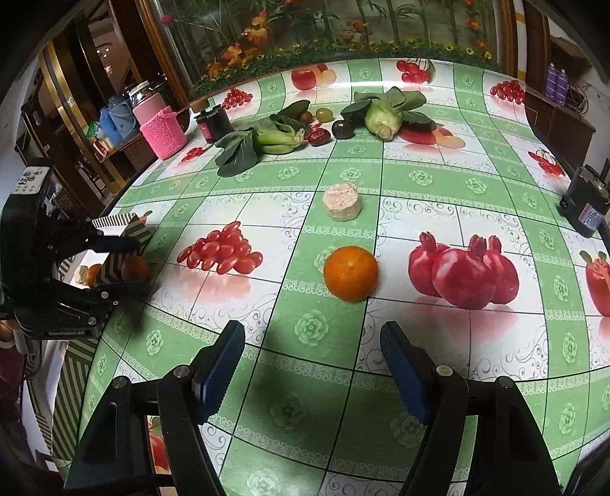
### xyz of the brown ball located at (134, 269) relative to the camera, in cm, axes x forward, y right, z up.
(17.7, -16.8, -0.7)

